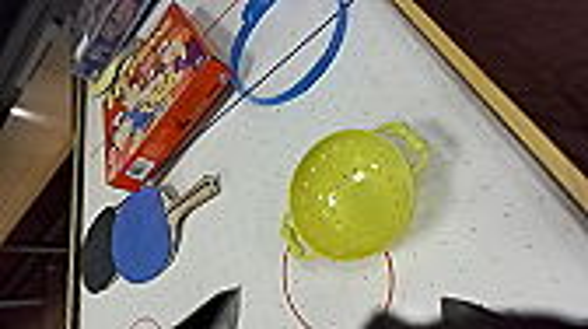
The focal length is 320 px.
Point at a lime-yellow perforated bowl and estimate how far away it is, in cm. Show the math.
Location: (348, 215)
Opposite edges: (337, 256), (369, 130)
Apparent size = √((369 - 337)² + (256 - 130)²) = 130 px
Actual size ≈ 11.7 cm
Depth = focal length · actual size / apparent size = 320 · 11.7 / 130 = 28.8 cm
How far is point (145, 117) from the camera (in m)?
0.512
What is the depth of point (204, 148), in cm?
50.8
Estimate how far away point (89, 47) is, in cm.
84.1
